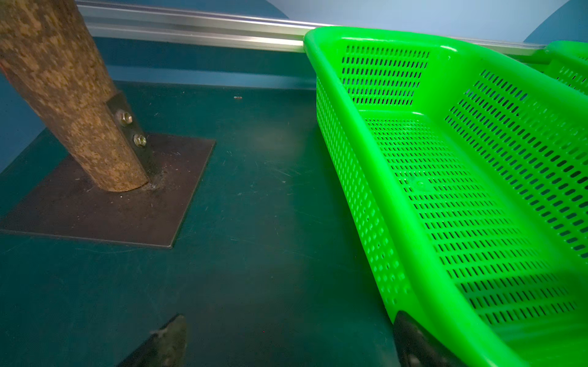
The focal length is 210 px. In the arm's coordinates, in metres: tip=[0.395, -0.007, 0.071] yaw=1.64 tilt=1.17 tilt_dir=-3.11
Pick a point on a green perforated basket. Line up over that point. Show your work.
Green perforated basket: pixel (456, 135)
Where the gripper would land: (282, 336)
Gap right in the image ≈ 0.250 m
Gap up in the image ≈ 0.237 m
Image right, in the arm's axes = (cos(yaw), sin(yaw)) = (cos(1.64), sin(1.64)) = (-0.069, 0.998)
Image up, in the arm's axes = (-sin(yaw), cos(yaw)) = (-0.998, -0.069)
Move = gap right × image right + gap up × image up = 0.250 × (-0.069, 0.998) + 0.237 × (-0.998, -0.069) = (-0.254, 0.233) m
Goal = tip + move = (0.395, -0.007) + (-0.254, 0.233) = (0.141, 0.226) m
Distance to move = √((-0.254)² + 0.233²) = 0.345 m
Lined up already (within 0.02 m)? 0.345 ≥ 0.02, so no
